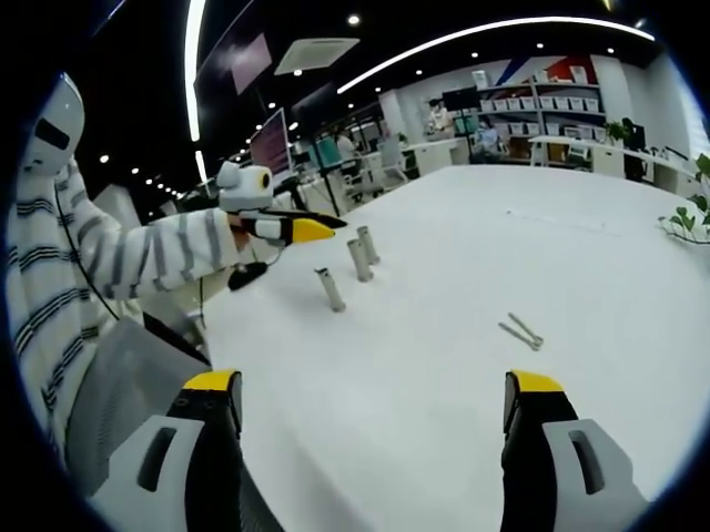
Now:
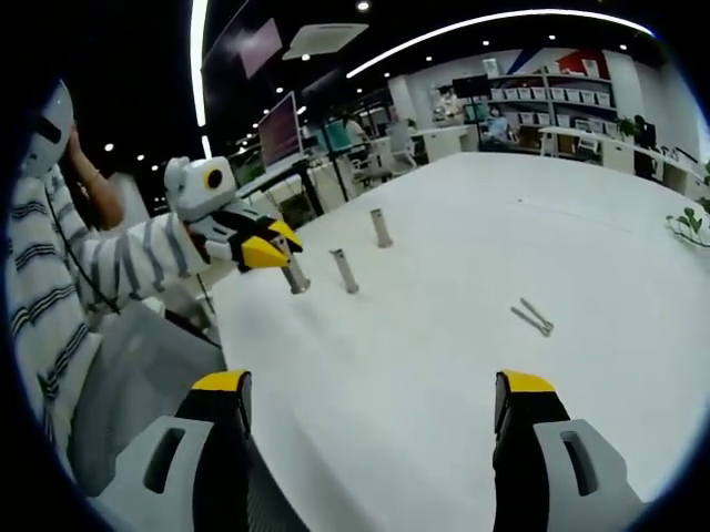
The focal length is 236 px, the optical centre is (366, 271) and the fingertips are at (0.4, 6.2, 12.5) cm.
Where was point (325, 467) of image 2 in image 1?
[323, 477]
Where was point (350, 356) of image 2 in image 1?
[340, 371]
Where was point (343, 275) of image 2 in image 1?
[329, 294]
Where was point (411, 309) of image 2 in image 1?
[398, 327]
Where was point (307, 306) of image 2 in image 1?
[297, 322]
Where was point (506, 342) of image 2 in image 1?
[495, 357]
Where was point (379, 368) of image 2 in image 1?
[367, 386]
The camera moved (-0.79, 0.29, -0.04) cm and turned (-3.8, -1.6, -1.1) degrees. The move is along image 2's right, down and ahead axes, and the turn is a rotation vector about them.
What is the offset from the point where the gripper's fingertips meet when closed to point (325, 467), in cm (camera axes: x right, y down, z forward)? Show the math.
In image 1: (323, 477)
Lens distortion: too large to triangulate
Depth ≈ 13.6 cm
Right of the camera ≈ -3.2 cm
Down from the camera ≈ 15.5 cm
From the fingertips = (right, down, depth) - fingertips = (-3.2, 15.5, 13.6) - (0.4, 6.2, 12.5) = (-3.6, 9.3, 1.1) cm
Would the fingertips close on that exact spot? no
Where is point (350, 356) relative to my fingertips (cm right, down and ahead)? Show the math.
In image 1: (340, 371)
Lens distortion: small
With the camera's turn undone = (340, 371) rotated by (3.8, 1.6, 1.1) degrees = (346, 352)
Shift in x = 346 - 350 = -4 px, too small to triangulate
Depth ≈ 23.1 cm
Right of the camera ≈ -1.7 cm
Down from the camera ≈ 8.7 cm
From the fingertips = (right, down, depth) - fingertips = (-1.7, 8.7, 23.1) - (0.4, 6.2, 12.5) = (-2.1, 2.5, 10.6) cm
Would the fingertips close on that exact spot? no
